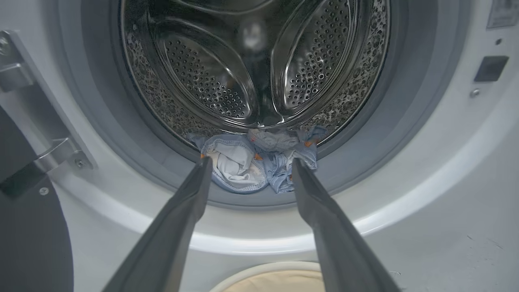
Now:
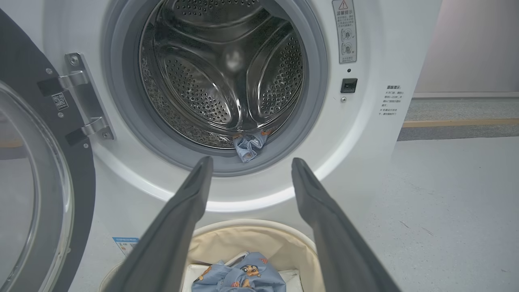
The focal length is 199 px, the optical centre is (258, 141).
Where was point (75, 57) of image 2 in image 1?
[3, 40]
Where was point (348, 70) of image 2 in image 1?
[498, 42]
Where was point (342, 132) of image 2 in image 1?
[457, 145]
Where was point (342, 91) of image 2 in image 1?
[477, 78]
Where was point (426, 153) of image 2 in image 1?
hidden
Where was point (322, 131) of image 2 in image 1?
[426, 144]
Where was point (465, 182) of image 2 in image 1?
out of view
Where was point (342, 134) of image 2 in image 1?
[455, 147]
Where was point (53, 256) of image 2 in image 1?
out of view
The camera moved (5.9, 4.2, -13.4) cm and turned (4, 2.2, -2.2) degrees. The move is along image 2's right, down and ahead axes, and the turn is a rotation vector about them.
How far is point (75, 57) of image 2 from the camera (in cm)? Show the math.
Match in image 1: (3, 40)
Lens distortion: too large to triangulate
Depth by eye: about 27.4 cm
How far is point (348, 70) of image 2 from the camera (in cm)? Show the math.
Match in image 1: (498, 42)
Lens distortion: too large to triangulate
Depth by eye: about 29.5 cm
